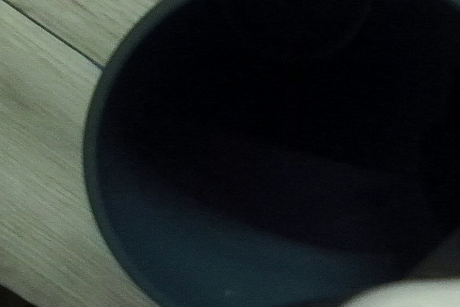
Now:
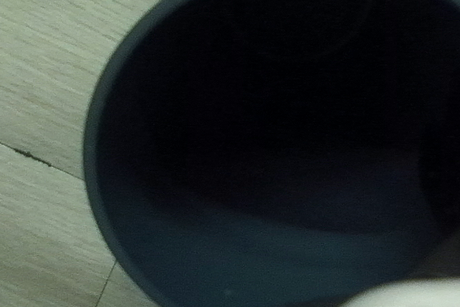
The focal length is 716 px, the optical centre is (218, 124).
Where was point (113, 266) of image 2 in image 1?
out of view
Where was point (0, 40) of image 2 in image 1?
out of view
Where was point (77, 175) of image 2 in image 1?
out of view
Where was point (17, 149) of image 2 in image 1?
out of view
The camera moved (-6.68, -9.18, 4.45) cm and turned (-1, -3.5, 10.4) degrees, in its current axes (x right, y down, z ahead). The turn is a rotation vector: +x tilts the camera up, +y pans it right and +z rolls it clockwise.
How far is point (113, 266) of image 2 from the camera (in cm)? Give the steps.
In image 1: out of view, so can't triangulate
Estimated depth ≈ 35.3 cm
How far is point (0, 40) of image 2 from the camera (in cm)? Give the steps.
In image 1: out of view, so can't triangulate
Estimated depth ≈ 31.0 cm
